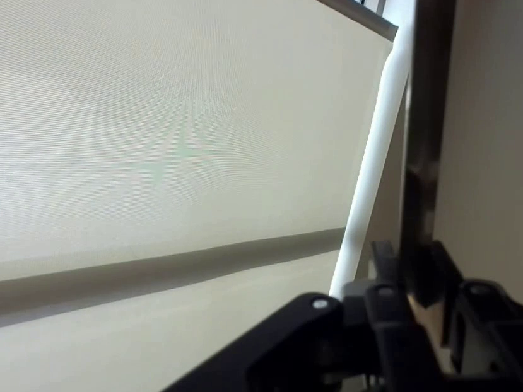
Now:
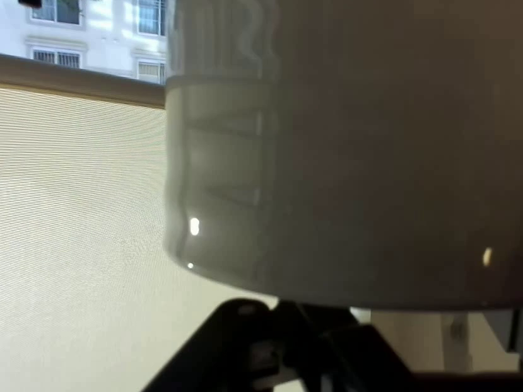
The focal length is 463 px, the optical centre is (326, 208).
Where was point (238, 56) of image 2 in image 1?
out of view
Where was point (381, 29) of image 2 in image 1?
out of view
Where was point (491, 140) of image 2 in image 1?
out of view
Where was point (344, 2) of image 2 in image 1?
out of view
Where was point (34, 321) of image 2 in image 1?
[31, 106]
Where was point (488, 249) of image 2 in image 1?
moved
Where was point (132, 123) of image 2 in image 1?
out of view
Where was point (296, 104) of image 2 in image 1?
out of view
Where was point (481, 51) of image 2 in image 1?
out of view
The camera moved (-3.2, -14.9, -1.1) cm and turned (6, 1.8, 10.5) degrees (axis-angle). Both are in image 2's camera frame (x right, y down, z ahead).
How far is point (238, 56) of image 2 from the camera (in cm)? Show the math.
Same point in image 1: out of view, so can't triangulate
Depth ≈ 9.6 cm
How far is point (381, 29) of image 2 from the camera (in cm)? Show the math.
Same point in image 1: out of view, so can't triangulate
Depth ≈ 9.0 cm
